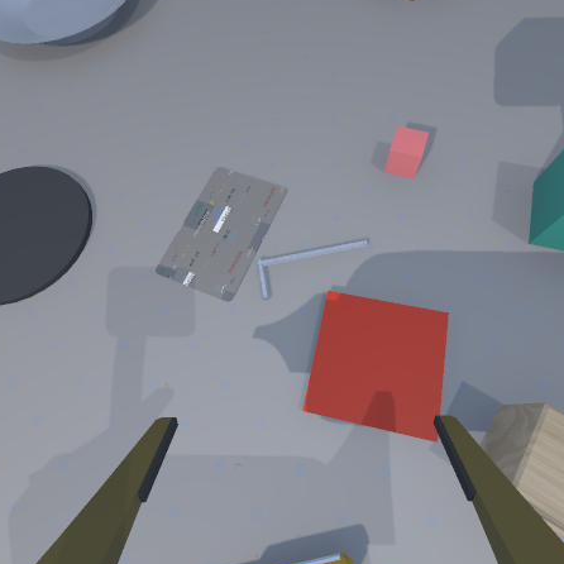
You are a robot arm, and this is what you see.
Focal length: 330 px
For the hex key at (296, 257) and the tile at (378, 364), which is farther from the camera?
hex key
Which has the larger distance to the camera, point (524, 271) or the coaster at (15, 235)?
coaster at (15, 235)
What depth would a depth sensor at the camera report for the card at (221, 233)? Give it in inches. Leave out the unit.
8.5
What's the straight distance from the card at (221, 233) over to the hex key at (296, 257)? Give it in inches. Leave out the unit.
2.0
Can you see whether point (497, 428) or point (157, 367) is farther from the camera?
point (157, 367)
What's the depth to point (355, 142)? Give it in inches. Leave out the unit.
9.2
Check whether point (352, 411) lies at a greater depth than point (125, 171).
no
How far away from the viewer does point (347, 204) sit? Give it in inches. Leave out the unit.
8.4
